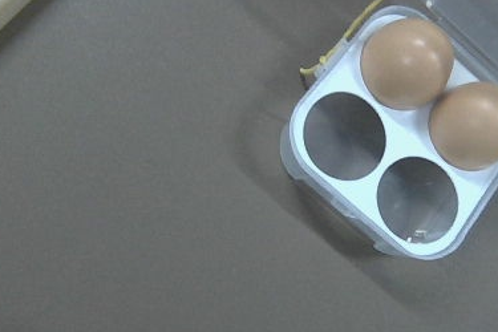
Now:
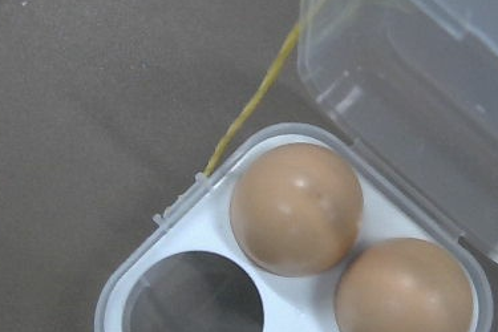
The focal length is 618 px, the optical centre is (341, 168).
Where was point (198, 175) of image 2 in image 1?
[341, 40]
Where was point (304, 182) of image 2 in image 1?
[421, 42]
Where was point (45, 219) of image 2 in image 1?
[217, 75]
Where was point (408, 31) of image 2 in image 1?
out of view
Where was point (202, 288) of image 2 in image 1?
[328, 124]
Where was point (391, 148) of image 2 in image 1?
[464, 24]
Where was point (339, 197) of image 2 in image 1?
[443, 52]
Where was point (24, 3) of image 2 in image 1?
out of view
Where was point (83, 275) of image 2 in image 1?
[247, 114]
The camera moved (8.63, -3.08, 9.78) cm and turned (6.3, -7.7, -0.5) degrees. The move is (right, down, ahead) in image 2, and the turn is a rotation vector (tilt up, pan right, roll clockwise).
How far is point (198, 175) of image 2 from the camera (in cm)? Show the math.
In image 1: (341, 40)
Lens distortion: small
With the camera's turn undone = (341, 40) rotated by (-6.3, 7.7, 0.5) degrees = (425, 109)
Shift in x = 425 - 198 = 227 px
Pixels from centre = 425 - 341 = 84 px
Depth = (focal length × move right - pixels from centre × move ahead) / shift = (618 × 8.63 - 84 × 9.78) / 227 = (5333.34 - 821.52) / 227 = 4511.82 / 227 = 19.9 cm
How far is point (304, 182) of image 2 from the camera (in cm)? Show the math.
In image 1: (421, 42)
Lens distortion: small
With the camera's turn undone = (421, 42) rotated by (-6.3, 7.7, 0.5) degrees = (506, 110)
Shift in x = 506 - 304 = 202 px
Pixels from centre = 506 - 341 = 165 px
Depth = (focal length × move right - pixels from centre × move ahead) / shift = (618 × 8.63 - 165 × 9.78) / 202 = (5333.34 - 1613.7) / 202 = 3719.64 / 202 = 18.4 cm
